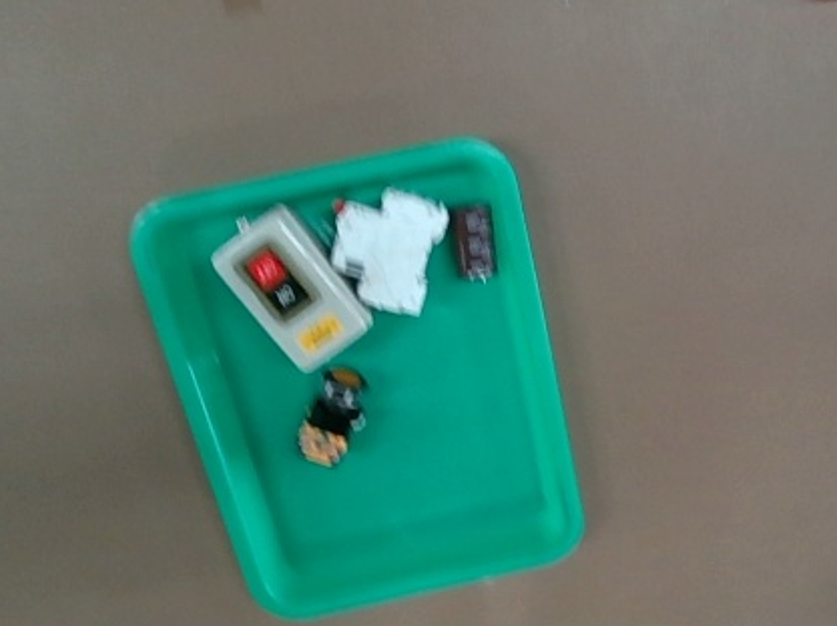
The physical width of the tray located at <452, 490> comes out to 26.5 centimetres.
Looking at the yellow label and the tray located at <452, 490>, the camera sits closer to the yellow label.
